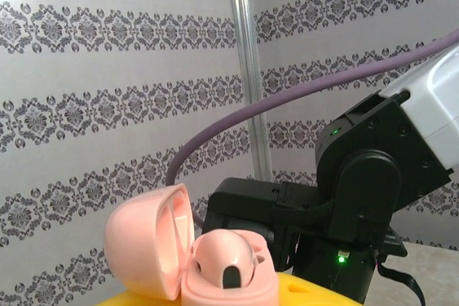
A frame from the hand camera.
**Question:** Is this statement false or true: the lid is not to the left of the seated earbud at (224, 259)? Return JSON.
**Answer:** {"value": "false"}

**Question:** Tap the lid on its side nearest the seated earbud at (224, 259). Does it scoot left or right as the camera sees it? Return JSON.
**Answer:** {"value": "left"}

